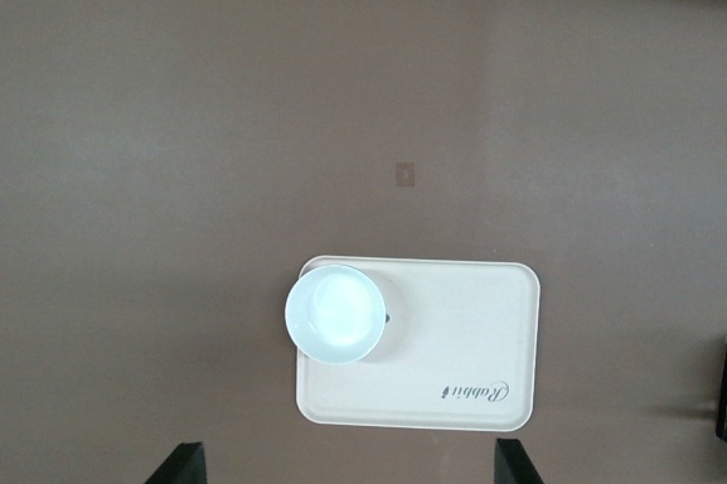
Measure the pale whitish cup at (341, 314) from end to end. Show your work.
Physical span ≈ 11.8 cm
Edge pixels: (285, 314), (384, 314)
Span in the image = 384 - 285 = 99 px
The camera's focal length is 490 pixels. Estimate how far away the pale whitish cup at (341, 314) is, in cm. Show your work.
Depth = focal length * physical span / span in the image = 490 * 11.8 / 99 = 58.4 cm
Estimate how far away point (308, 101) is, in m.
0.612
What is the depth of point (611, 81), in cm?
60.1
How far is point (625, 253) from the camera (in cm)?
61.7
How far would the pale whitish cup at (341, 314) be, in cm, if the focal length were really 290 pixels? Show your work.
Depth = focal length * physical span / span in the image = 290 * 11.8 / 99 = 34.6 cm
